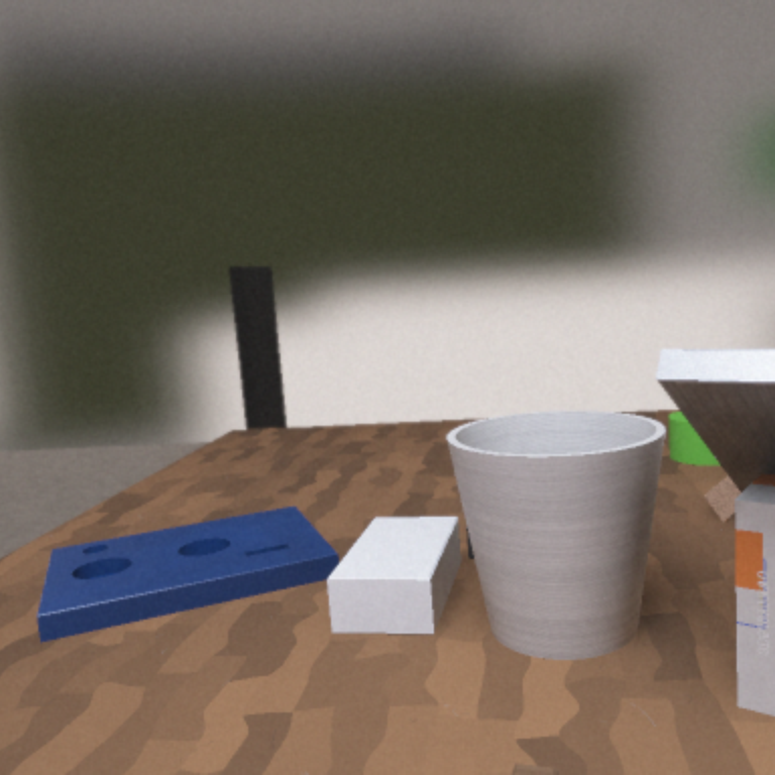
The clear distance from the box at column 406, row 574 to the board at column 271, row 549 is 1.4 cm.
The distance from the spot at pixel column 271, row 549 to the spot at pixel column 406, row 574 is 10.2 cm.
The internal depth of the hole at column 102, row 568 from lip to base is 0.8 cm.
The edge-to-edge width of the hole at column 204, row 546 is 2.5 cm.
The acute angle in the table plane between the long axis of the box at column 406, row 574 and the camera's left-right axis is 76°.
